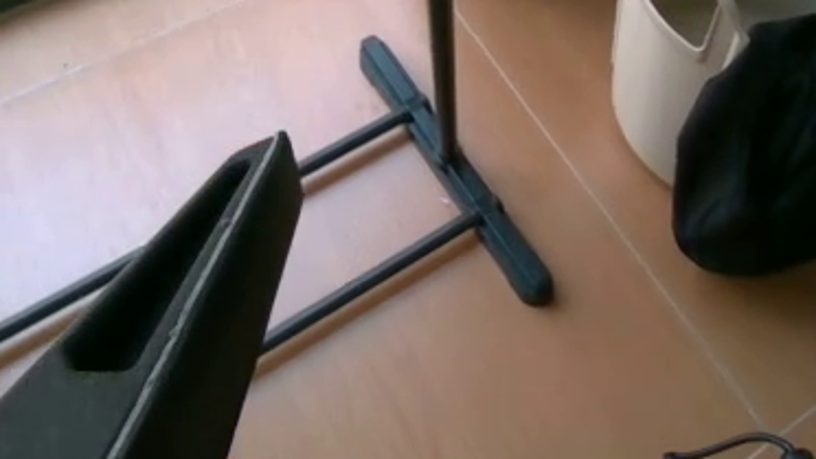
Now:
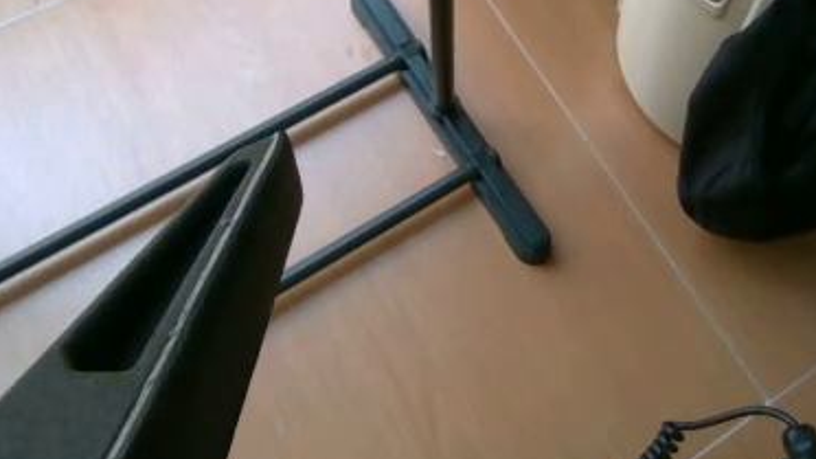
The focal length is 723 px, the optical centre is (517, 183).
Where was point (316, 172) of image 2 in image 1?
[326, 221]
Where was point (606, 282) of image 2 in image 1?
[607, 321]
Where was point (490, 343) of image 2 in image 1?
[494, 383]
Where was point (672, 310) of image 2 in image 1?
[672, 348]
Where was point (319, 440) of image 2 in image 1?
out of view
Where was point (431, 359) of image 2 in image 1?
[436, 399]
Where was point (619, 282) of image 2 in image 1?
[620, 321]
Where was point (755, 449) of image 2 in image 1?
out of view
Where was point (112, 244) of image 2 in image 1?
hidden
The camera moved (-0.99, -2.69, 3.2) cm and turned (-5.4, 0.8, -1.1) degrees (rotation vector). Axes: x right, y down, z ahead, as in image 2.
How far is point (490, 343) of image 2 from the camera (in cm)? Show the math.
In image 1: (494, 383)
Lens distortion: small
Without the rotation = (494, 383) rotated by (5.4, -0.8, 1.1) degrees = (481, 311)
Parallax in y = 311 − 343 = -32 px
Pixels from centre = 311 − 183 = 128 px
Depth = (focal length × move down − pixels from centre × move ahead) ÷ parallax = (723 × (-2.69) − 128 × 3.2) ÷ (-32) = (-1944.87 − 409.6) ÷ (-32) = -2354.47 ÷ (-32) = 73.6 cm
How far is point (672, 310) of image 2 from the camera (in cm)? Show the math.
In image 1: (672, 348)
Lens distortion: small
Without the rotation = (672, 348) rotated by (5.4, -0.8, 1.1) degrees = (656, 280)
Parallax in y = 280 − 310 = -30 px
Pixels from centre = 280 − 183 = 97 px
Depth = (focal length × move down − pixels from centre × move ahead) ÷ parallax = (723 × (-2.69) − 97 × 3.2) ÷ (-30) = (-1944.87 − 310.4) ÷ (-30) = -2255.27 ÷ (-30) = 75.2 cm
